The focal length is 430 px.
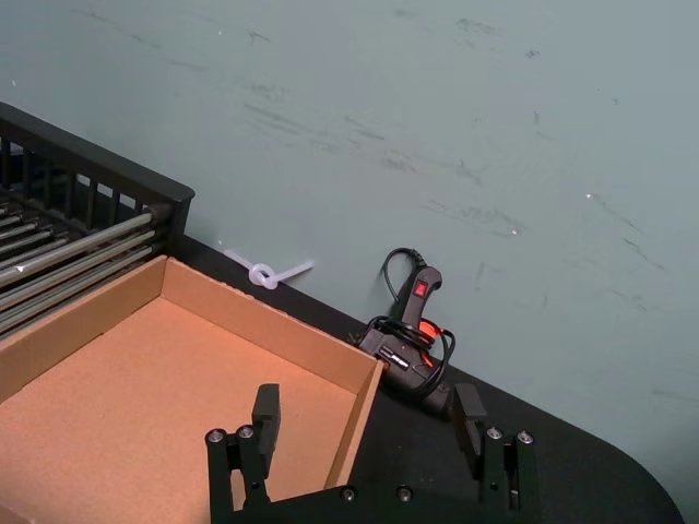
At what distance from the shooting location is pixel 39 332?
0.822 feet

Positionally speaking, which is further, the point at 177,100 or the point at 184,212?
the point at 177,100

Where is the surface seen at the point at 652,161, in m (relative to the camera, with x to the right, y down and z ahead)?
(0.221, -0.079, 0.313)

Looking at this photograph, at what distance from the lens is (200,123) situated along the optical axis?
1.395 ft

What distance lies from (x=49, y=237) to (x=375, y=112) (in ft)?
0.992

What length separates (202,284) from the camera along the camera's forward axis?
0.352 metres

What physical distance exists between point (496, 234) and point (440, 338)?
0.358 ft

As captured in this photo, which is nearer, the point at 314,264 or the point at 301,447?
the point at 301,447

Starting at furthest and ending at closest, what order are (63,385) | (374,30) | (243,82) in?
(243,82) > (374,30) > (63,385)

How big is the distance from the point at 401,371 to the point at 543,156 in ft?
0.672

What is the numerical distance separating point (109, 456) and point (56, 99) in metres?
0.421

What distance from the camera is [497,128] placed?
0.339 metres

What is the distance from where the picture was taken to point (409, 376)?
13.78 inches

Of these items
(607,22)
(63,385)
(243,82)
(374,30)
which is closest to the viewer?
(63,385)

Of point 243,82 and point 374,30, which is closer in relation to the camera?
point 374,30

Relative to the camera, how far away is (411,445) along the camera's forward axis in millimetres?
323

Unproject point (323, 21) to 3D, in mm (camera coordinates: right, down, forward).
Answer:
(-24, -206, 356)

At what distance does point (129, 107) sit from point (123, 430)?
1.118ft

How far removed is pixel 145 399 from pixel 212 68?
300mm

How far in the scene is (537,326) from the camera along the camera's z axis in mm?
385

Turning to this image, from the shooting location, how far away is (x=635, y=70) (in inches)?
11.74

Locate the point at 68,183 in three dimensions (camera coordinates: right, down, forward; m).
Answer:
(-0.245, -0.073, 0.368)

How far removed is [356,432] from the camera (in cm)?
26.6
